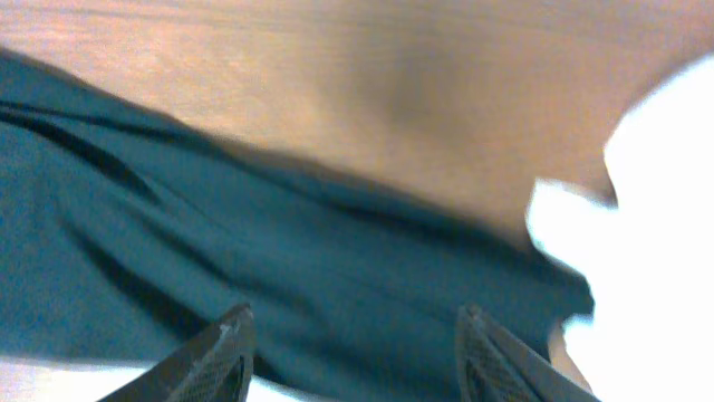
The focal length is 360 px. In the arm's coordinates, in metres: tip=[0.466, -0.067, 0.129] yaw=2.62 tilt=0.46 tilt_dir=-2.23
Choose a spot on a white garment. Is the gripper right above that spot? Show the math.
White garment: pixel (636, 245)
Going straight down, the gripper lands at: (339, 258)
Error right in the picture ~ 0.188 m
Error up in the picture ~ 0.011 m
Picture right, in the arm's axes = (cos(yaw), sin(yaw)) = (cos(2.62), sin(2.62)) = (-0.867, 0.498)
Picture up, in the arm's axes = (-sin(yaw), cos(yaw)) = (-0.498, -0.867)
Move = error right * picture right + error up * picture up = 0.188 * (-0.867, 0.498) + 0.011 * (-0.498, -0.867) = (-0.168, 0.084) m
Target = tip + move = (0.466, -0.067) + (-0.168, 0.084) = (0.298, 0.017) m
Length of the move = sqrt((-0.168)**2 + 0.084**2) = 0.188 m
Lined up (within 0.02 m)? 0.188 >= 0.02, so no
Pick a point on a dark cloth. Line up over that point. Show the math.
Dark cloth: pixel (160, 230)
Going straight down, the gripper lands at: (339, 258)
Error right in the picture ~ -0.113 m
Error up in the picture ~ 0.018 m
Picture right, in the arm's axes = (cos(yaw), sin(yaw)) = (cos(2.62), sin(2.62)) = (-0.867, 0.498)
Picture up, in the arm's axes = (-sin(yaw), cos(yaw)) = (-0.498, -0.867)
Move = error right * picture right + error up * picture up = -0.113 * (-0.867, 0.498) + 0.018 * (-0.498, -0.867) = (0.089, -0.072) m
Target = tip + move = (0.466, -0.067) + (0.089, -0.072) = (0.555, -0.139) m
Length of the move = sqrt(0.089**2 + (-0.072)**2) = 0.114 m
Lined up already (within 0.02 m)? 0.114 >= 0.02, so no
